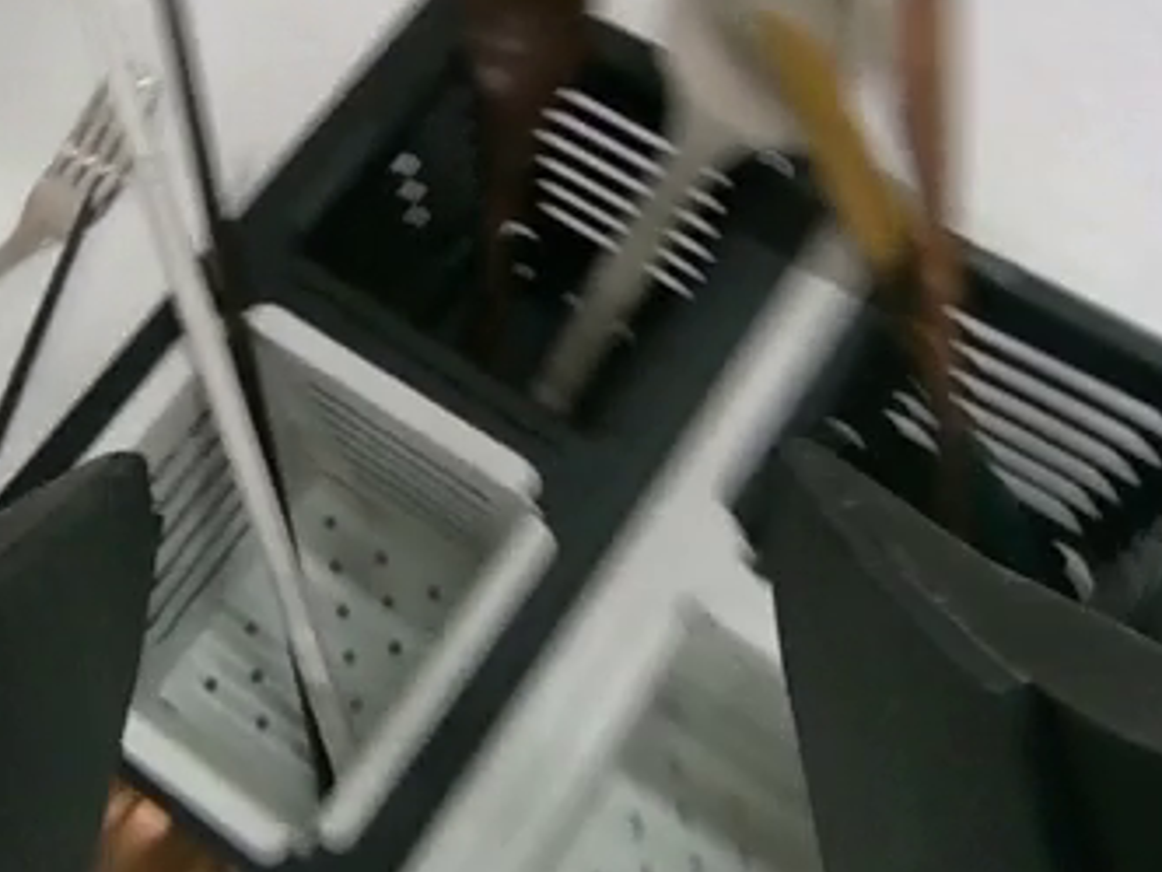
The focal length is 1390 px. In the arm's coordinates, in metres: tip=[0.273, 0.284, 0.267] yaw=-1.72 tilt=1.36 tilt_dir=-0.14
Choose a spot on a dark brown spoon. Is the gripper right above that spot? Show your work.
Dark brown spoon: pixel (526, 26)
Where the gripper would land: (509, 702)
Error right in the picture ≈ 0.006 m
Error up in the picture ≈ 0.137 m
Picture right, in the arm's axes = (cos(yaw), sin(yaw)) = (cos(-1.72), sin(-1.72)) = (-0.149, -0.989)
Picture up, in the arm's axes = (-sin(yaw), cos(yaw)) = (0.989, -0.149)
Move = error right × picture right + error up × picture up = 0.006 × (-0.149, -0.989) + 0.137 × (0.989, -0.149) = (0.135, -0.026) m
New position = tip + move = (0.273, 0.284) + (0.135, -0.026) = (0.408, 0.258) m
Distance to move = √(0.135² + (-0.026)²) = 0.137 m
Lined up (within 0.02 m)? 0.137 ≥ 0.02, so no
